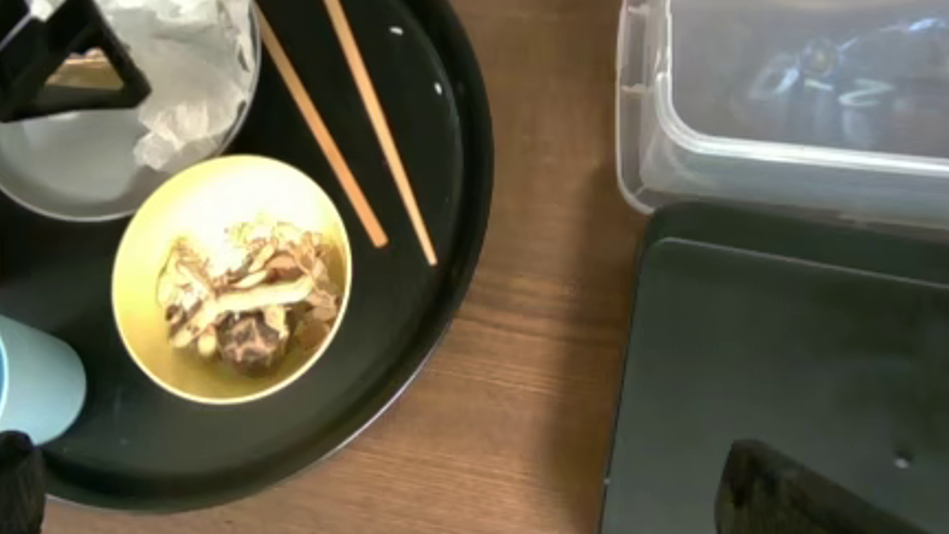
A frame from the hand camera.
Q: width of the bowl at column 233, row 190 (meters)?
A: 0.118 meters
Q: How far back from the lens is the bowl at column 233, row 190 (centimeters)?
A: 36.9 centimeters
